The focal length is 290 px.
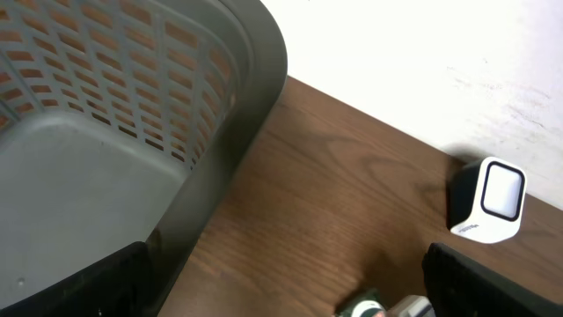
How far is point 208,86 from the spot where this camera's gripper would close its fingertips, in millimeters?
158

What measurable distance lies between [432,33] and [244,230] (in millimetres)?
364

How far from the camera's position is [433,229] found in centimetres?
47.0

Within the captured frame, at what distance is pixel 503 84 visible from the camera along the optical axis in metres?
0.399

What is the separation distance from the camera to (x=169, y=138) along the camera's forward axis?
326 mm

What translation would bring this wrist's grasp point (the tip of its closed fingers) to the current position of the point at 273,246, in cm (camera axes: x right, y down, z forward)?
(-1.4, 8.6, 29.7)

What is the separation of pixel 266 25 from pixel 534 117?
0.466 m

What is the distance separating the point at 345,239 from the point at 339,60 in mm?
283

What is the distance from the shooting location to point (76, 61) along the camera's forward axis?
26.6 cm

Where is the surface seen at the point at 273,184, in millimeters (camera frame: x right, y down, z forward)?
(-16, 38, 430)

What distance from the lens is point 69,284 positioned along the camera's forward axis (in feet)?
0.220

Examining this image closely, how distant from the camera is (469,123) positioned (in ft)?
1.566

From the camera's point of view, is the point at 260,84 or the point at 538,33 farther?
the point at 538,33

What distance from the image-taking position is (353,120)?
1.708ft

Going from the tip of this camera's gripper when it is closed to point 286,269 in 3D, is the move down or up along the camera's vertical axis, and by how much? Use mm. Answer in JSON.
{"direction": "down", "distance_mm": 116}

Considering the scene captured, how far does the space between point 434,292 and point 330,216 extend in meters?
0.350

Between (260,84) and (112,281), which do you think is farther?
(260,84)

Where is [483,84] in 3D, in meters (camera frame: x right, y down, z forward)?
(0.290, -0.107, 0.410)

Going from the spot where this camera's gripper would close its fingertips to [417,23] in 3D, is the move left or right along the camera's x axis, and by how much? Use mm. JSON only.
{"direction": "right", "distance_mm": 176}

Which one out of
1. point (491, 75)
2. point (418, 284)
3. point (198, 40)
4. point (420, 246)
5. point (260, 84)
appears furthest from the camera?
point (420, 246)

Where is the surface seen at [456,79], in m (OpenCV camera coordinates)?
(0.255, -0.117, 0.419)

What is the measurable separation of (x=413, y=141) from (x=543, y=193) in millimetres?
279

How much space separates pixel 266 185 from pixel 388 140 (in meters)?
0.249

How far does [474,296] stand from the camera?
2.66 inches

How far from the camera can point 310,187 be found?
0.444 m

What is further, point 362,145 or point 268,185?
point 362,145

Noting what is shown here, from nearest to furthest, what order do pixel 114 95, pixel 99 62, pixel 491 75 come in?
pixel 99 62, pixel 114 95, pixel 491 75
